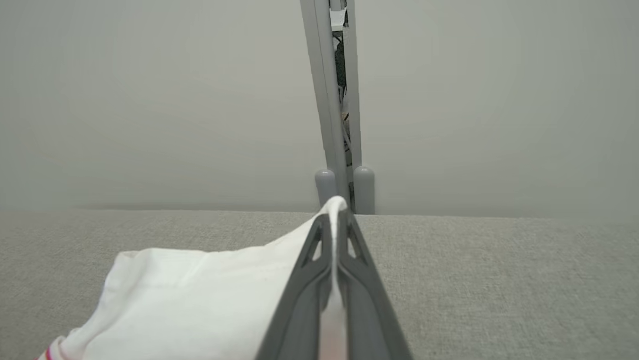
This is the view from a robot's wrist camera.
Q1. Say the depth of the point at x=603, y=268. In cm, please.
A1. 18.0 cm.

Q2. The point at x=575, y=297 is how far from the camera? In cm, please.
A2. 16.5 cm.

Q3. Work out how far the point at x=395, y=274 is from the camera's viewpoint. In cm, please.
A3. 20.1 cm.

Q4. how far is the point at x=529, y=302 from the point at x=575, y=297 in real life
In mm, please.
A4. 29 mm.

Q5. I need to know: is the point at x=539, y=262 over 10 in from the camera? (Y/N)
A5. N.

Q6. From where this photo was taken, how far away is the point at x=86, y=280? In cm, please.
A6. 24.8 cm.

